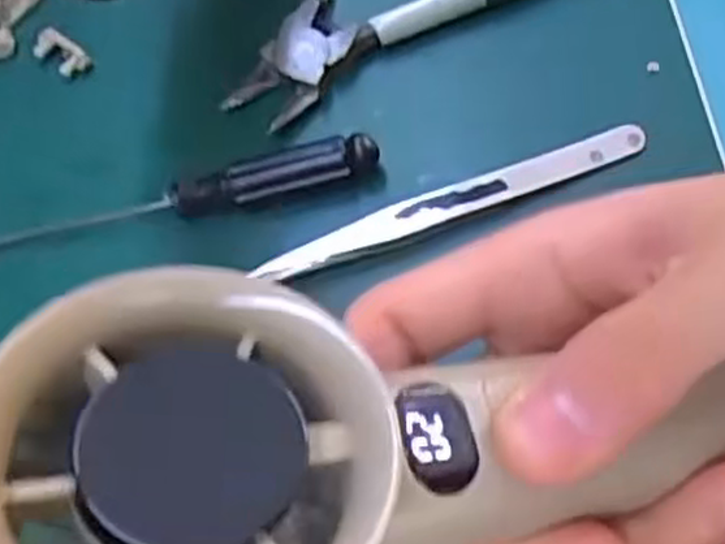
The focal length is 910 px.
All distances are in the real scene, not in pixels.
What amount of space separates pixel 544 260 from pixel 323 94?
0.139m

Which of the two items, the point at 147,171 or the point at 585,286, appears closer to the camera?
the point at 585,286

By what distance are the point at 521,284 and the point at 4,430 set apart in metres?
0.093

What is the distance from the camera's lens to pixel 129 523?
0.133m

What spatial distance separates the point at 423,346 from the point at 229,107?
0.136m

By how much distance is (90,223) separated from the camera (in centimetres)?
29.8

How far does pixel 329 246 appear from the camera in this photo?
272mm

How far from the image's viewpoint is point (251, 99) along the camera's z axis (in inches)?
11.91

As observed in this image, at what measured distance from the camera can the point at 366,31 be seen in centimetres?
29.9

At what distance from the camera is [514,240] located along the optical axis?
185 millimetres

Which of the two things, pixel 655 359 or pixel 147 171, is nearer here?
pixel 655 359

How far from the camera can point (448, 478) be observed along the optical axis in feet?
0.523

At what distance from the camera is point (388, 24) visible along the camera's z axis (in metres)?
0.295

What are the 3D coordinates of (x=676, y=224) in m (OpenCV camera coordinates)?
(0.064, -0.010, 0.177)

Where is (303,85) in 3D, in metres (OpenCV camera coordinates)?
(-0.016, -0.059, 0.299)

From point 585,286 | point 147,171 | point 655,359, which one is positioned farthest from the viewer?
point 147,171

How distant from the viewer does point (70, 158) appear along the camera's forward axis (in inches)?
12.16

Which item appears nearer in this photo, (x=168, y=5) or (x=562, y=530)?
(x=562, y=530)

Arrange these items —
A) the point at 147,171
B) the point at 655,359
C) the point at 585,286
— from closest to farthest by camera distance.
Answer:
the point at 655,359 → the point at 585,286 → the point at 147,171

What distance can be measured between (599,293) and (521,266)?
1.7 centimetres

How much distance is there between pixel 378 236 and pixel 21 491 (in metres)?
0.150

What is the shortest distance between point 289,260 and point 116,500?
0.144 metres

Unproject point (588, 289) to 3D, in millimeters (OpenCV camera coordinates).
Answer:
(46, 4, 180)
